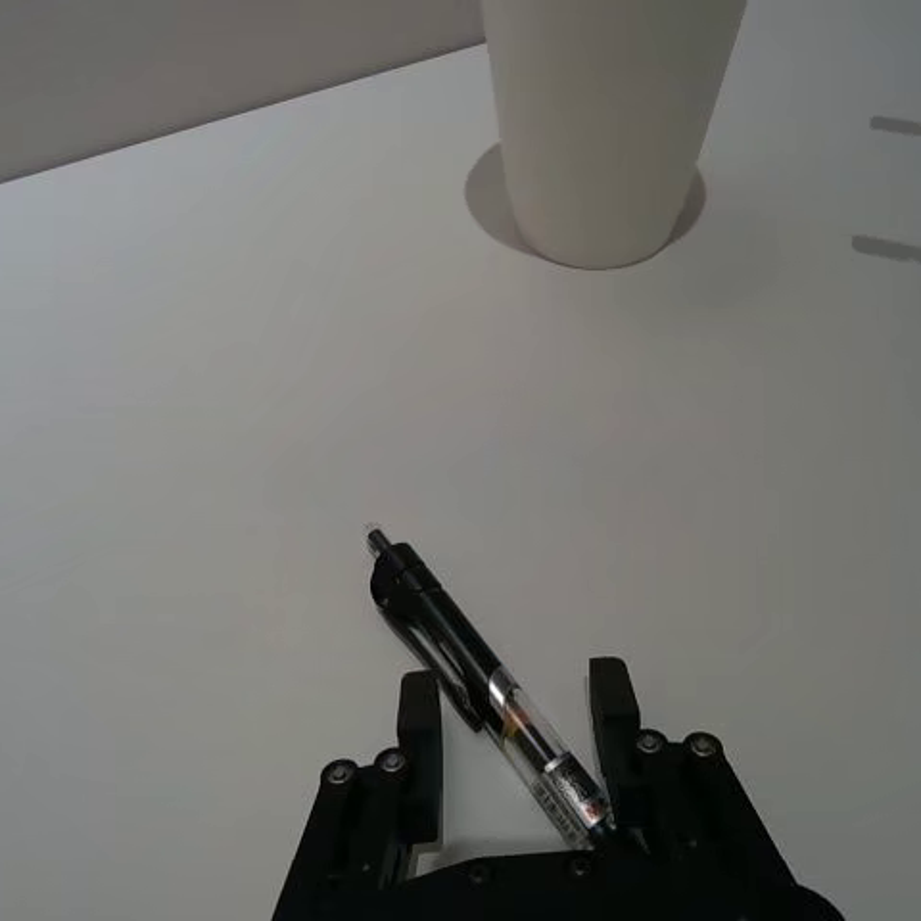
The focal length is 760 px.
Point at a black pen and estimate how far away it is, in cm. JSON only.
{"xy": [421, 613], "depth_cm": 18.3}
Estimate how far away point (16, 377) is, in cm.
24.7
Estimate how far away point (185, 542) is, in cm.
20.9
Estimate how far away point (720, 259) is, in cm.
27.3
